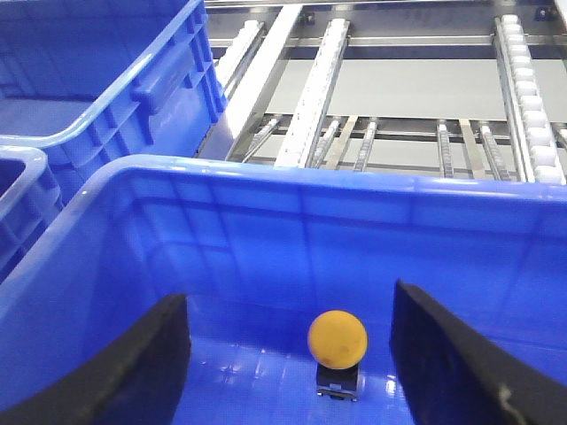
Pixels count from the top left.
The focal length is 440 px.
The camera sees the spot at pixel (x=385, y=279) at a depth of 0.32 meters.
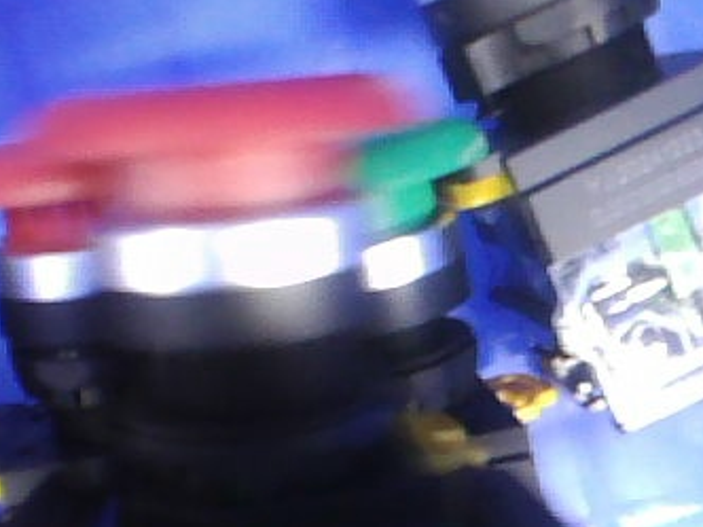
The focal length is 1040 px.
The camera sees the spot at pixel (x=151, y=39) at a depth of 0.14 meters.
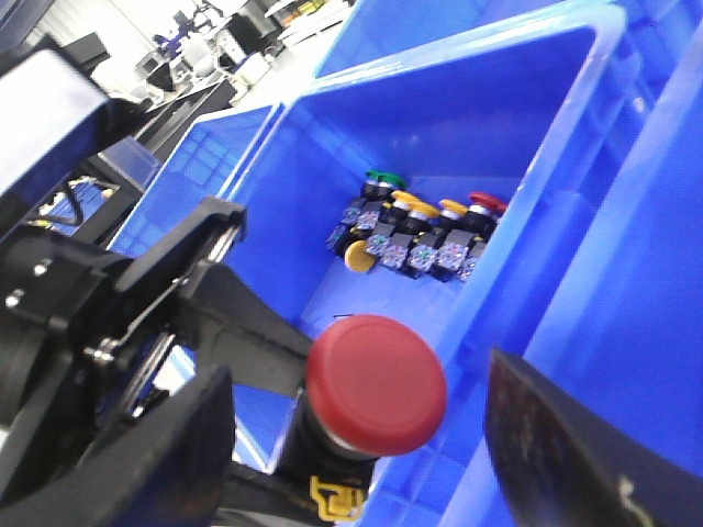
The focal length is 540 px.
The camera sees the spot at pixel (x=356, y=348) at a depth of 0.15 meters.
